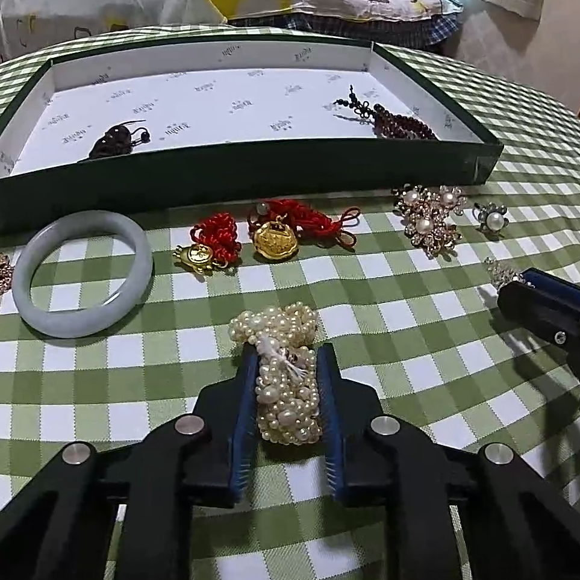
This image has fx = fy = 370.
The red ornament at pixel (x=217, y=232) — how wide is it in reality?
0.022 m.
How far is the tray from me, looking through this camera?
0.254 m.
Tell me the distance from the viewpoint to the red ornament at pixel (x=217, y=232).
0.162 m.
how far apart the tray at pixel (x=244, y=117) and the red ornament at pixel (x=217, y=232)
0.131 m.
